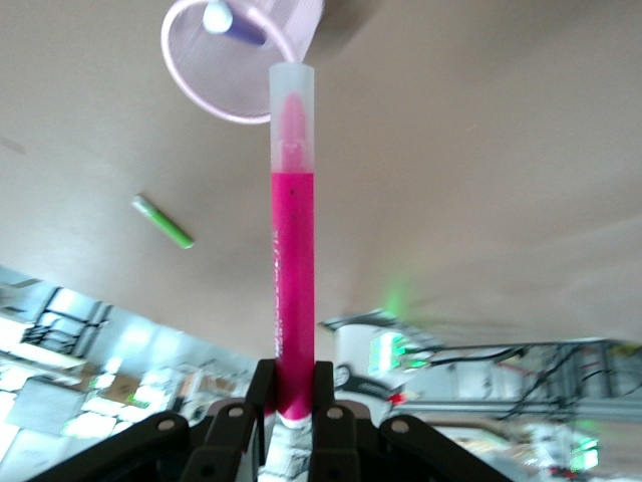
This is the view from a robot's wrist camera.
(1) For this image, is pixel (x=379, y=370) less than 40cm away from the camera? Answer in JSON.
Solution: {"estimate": false}
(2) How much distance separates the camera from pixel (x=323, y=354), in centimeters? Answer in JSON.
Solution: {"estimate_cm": 112}
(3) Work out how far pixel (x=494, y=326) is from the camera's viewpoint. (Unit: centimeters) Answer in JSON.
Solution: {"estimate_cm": 72}
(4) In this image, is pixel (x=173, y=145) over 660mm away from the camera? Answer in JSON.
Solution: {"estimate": false}
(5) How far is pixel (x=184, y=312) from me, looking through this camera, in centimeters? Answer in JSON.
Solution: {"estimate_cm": 106}
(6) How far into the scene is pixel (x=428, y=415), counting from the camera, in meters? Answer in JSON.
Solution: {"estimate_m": 1.60}
